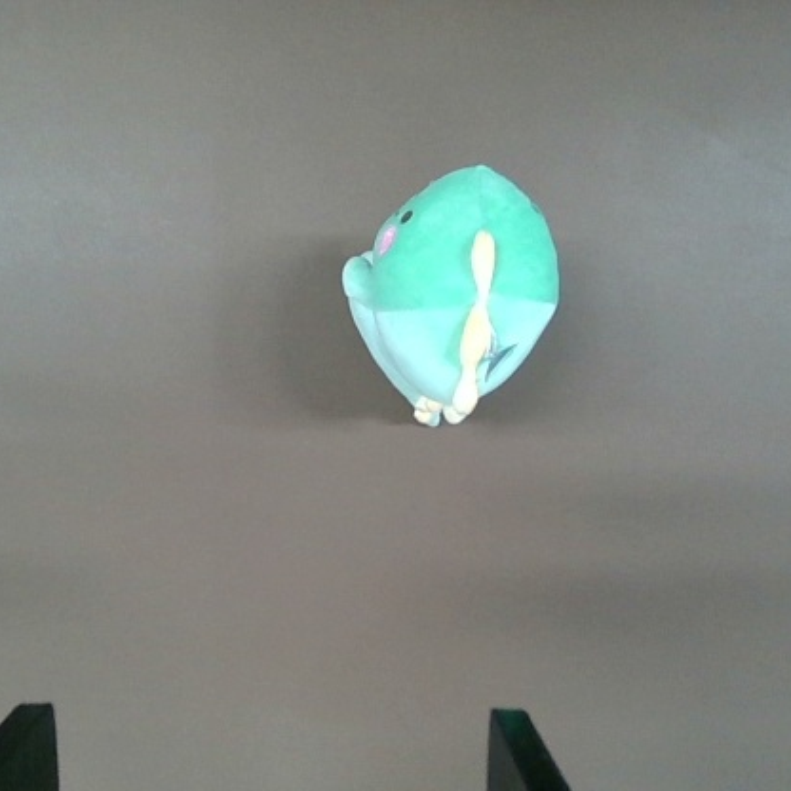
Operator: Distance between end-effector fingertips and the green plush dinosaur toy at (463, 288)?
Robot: roughly 10.9 inches
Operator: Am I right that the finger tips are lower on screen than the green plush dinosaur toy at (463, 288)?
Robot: yes
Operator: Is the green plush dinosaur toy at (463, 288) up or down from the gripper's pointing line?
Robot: up
